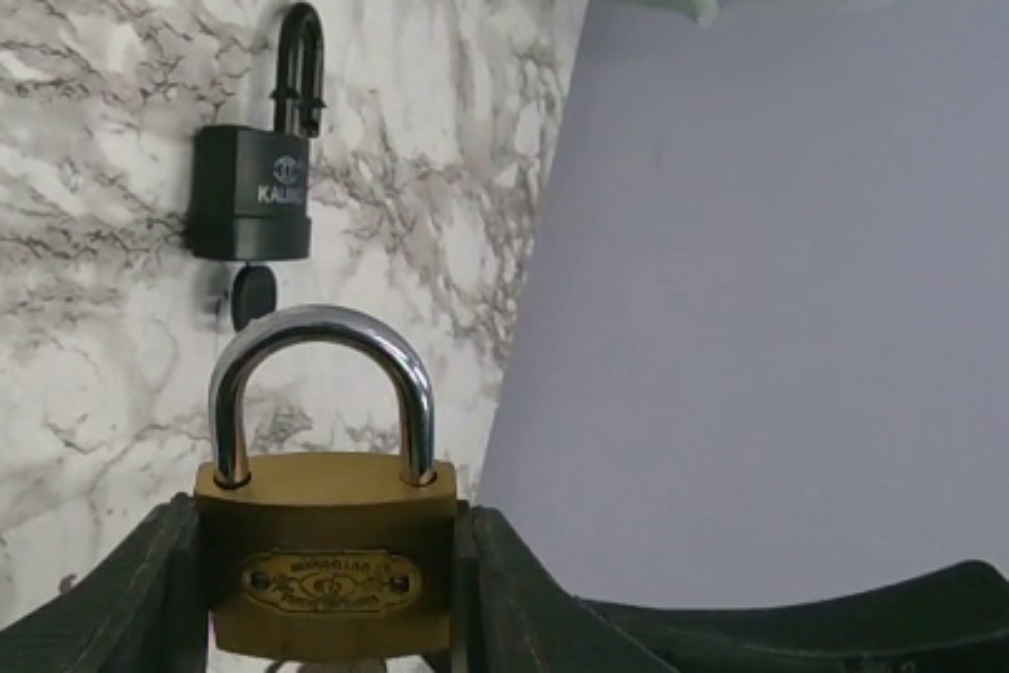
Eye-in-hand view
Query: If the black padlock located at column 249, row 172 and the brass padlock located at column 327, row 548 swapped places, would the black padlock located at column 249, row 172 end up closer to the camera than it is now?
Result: Yes.
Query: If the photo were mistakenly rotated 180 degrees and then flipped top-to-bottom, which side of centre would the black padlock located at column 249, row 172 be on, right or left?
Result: Right.
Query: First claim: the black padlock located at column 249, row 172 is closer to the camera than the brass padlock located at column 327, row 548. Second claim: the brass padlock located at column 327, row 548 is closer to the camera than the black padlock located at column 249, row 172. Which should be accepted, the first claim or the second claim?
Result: The second claim.
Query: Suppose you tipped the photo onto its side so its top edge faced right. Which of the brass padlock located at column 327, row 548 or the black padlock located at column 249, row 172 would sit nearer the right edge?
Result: The black padlock.
